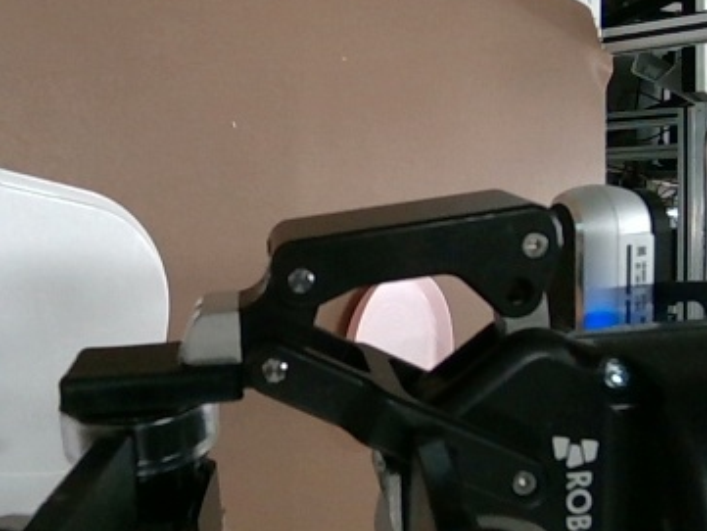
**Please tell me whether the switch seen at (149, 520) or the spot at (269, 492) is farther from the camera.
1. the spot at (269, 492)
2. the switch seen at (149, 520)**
1. the spot at (269, 492)

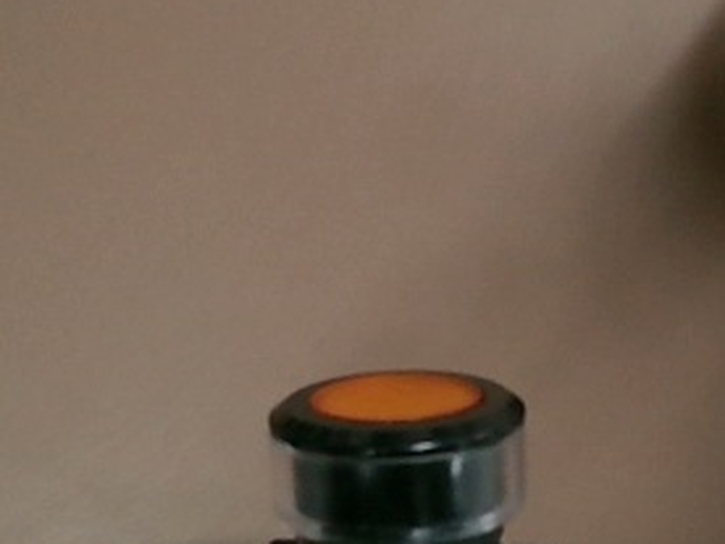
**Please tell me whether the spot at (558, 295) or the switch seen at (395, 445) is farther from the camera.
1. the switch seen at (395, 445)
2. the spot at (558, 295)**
2. the spot at (558, 295)

